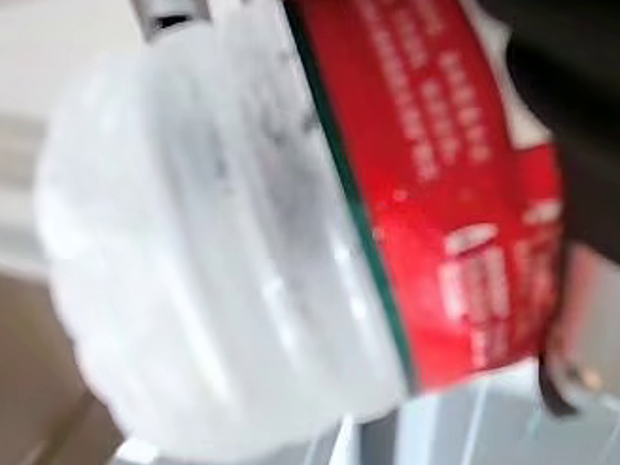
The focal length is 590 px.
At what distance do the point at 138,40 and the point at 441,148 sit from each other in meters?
0.28

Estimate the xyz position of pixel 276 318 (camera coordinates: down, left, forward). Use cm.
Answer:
(1.3, 0.5, 8.5)

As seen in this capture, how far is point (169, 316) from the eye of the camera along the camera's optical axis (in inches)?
3.35

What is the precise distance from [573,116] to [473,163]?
0.02m

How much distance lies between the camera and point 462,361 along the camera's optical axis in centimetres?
9.1

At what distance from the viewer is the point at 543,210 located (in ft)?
0.27

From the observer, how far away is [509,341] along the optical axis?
0.295ft

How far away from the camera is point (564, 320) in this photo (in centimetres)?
8.4

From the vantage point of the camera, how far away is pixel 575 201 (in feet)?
0.23

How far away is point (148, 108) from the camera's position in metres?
0.09

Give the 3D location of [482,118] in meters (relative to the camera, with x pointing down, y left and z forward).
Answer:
(-0.016, -0.025, 0.083)

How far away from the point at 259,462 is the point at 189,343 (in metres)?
0.40

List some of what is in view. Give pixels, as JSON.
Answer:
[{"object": "bottle", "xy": [276, 229]}]

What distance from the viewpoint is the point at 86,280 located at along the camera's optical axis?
0.282ft
